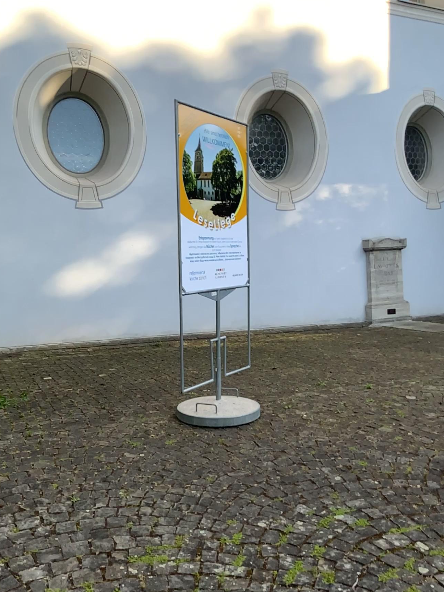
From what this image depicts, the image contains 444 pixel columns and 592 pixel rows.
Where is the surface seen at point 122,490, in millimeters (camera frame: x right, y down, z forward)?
(-515, 1005, 2840)

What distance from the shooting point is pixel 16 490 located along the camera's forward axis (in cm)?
282

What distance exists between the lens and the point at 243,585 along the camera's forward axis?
2.06 m

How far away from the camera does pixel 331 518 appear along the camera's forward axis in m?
2.55

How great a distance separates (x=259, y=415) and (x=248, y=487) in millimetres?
1211

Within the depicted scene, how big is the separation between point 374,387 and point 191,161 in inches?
100

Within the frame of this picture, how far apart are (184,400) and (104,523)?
1914mm

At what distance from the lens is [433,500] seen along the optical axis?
2.75 meters

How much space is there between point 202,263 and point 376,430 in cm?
168

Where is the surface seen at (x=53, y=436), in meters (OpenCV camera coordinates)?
(-1.12, 0.93, 3.64)

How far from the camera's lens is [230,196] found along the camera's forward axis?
4322mm

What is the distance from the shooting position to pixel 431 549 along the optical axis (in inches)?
90.5

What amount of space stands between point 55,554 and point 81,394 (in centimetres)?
251

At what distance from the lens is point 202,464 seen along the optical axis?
320cm

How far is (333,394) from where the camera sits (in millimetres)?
4622

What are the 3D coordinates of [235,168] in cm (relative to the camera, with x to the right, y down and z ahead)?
(11, -103, 437)

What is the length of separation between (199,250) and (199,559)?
224cm

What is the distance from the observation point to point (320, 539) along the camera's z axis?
2.36m
